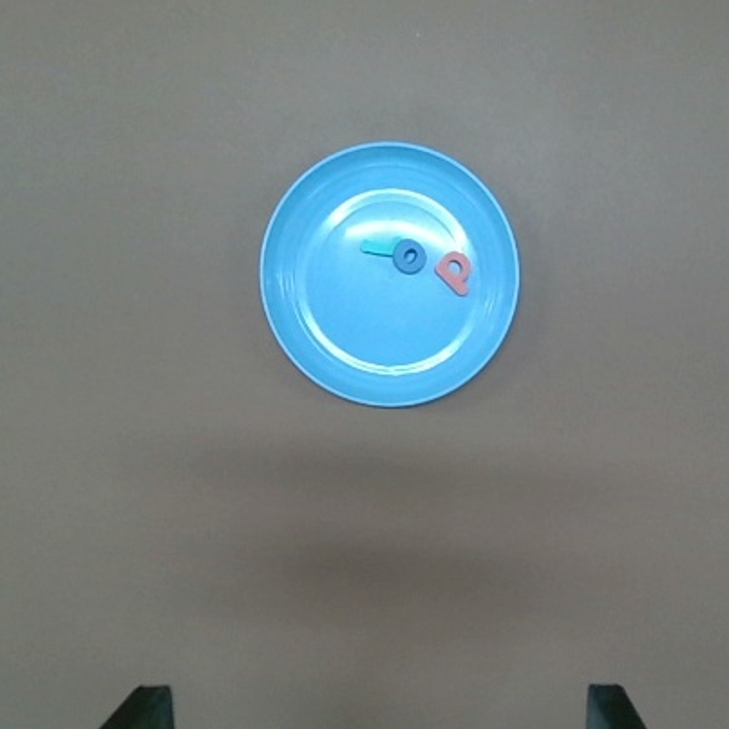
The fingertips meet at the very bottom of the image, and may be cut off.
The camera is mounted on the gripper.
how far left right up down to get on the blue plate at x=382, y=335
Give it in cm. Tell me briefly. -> Approximately 2.6 cm left and 10.6 cm up.
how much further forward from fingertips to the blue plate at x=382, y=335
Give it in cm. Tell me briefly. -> Approx. 40.8 cm.
